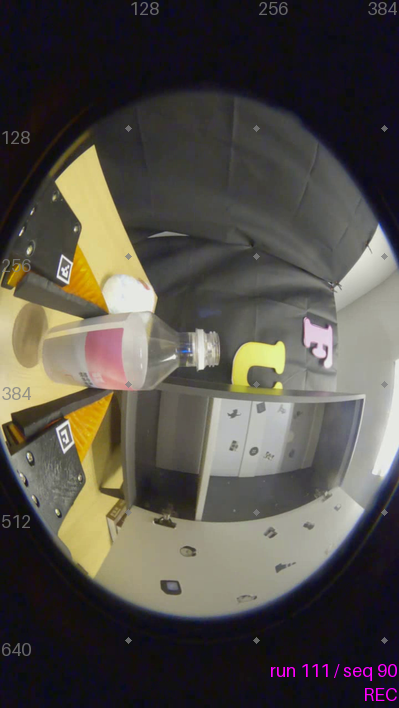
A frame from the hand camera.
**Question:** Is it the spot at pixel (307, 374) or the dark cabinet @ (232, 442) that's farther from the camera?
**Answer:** the spot at pixel (307, 374)

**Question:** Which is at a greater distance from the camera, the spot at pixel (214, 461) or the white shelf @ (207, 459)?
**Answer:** the spot at pixel (214, 461)

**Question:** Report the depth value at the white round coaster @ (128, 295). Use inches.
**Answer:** about 16.4 in

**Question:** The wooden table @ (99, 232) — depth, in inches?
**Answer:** about 12.4 in

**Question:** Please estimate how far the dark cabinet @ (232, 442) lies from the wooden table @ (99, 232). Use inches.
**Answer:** about 34.3 in

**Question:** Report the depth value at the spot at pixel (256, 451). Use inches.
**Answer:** about 24.5 in

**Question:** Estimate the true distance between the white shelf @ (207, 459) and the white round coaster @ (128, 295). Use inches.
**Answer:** about 18.1 in

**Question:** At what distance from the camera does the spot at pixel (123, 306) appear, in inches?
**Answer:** about 16.5 in

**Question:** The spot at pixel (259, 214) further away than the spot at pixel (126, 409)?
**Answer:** yes

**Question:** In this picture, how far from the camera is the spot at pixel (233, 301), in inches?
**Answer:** about 34.6 in

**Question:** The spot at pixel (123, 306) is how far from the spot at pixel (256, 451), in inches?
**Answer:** about 30.2 in

